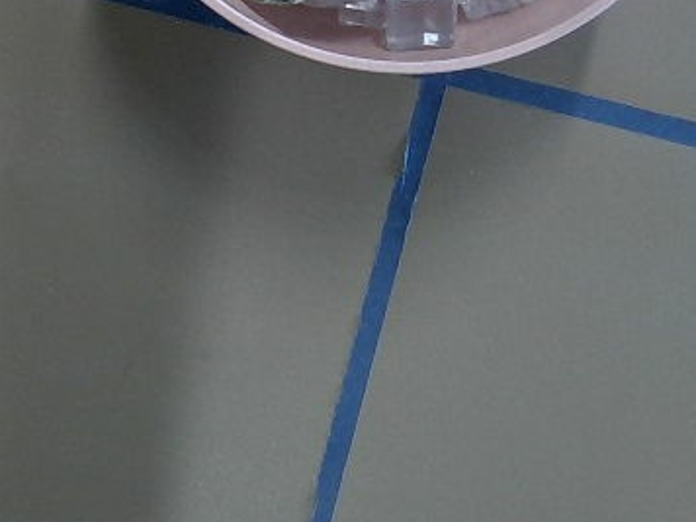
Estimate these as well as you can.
how far away is the point at (x=245, y=343) from the camera in this shot
Report lengths in mm. Return JSON.
=> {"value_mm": 384}
Give me the direct distance from the point at (x=309, y=104) to the point at (x=65, y=317). Report lengths in mm. Return JSON.
=> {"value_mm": 138}
Camera distance of the point at (x=161, y=42)? Report lengths in mm. Return JSON.
=> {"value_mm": 366}
What's the distance to the point at (x=309, y=104) from the camera position? Report lengths in mm. Return JSON.
=> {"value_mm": 374}
Tell me the distance between the point at (x=540, y=511) and the point at (x=245, y=343). Report lengths in mm. Return JSON.
=> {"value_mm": 143}
What's the depth of the point at (x=4, y=243) in this frame? Report lengths in mm. Return JSON.
=> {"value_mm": 372}
Determine the distance from the point at (x=4, y=243) to the point at (x=665, y=169). Report lengths in mm. Return JSON.
=> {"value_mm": 279}
